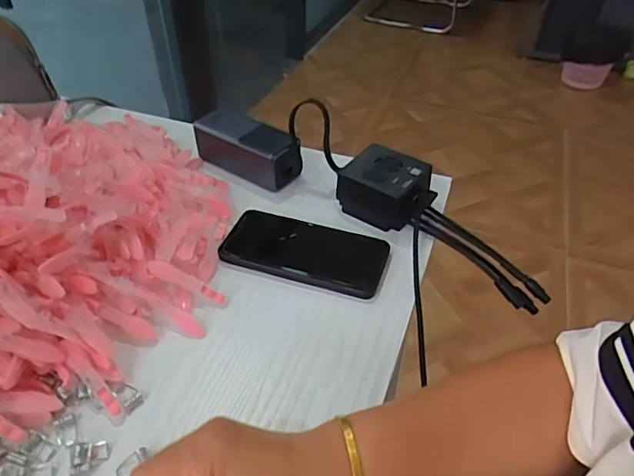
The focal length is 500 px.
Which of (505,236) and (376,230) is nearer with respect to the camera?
(376,230)

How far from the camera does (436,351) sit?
139.5 centimetres

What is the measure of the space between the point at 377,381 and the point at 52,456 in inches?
9.36

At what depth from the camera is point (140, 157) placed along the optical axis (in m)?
0.57

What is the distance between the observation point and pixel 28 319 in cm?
37.2

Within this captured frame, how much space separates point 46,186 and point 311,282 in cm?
25.2

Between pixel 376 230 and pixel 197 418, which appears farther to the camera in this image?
pixel 376 230

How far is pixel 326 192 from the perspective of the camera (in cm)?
57.8

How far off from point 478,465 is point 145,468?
0.650 feet

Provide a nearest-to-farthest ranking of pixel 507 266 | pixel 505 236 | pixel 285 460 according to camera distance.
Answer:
1. pixel 285 460
2. pixel 507 266
3. pixel 505 236

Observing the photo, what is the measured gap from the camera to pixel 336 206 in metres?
0.56

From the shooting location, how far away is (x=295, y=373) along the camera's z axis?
39.3cm

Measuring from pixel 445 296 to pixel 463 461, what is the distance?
1203 mm

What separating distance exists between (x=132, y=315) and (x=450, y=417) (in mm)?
266

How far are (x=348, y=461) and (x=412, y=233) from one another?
0.28 meters

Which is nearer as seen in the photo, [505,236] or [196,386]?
[196,386]

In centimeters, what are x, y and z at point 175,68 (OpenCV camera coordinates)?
(-45.1, -53.7, 158.2)

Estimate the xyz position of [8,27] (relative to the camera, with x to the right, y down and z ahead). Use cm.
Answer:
(-37.7, -25.8, 60.9)

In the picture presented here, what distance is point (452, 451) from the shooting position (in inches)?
12.24

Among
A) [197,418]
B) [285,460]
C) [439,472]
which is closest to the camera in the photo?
[285,460]

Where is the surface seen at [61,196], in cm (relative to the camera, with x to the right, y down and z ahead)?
(-22.6, -3.6, 44.1)

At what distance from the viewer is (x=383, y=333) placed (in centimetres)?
42.5

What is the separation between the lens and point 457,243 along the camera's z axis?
51.7 centimetres
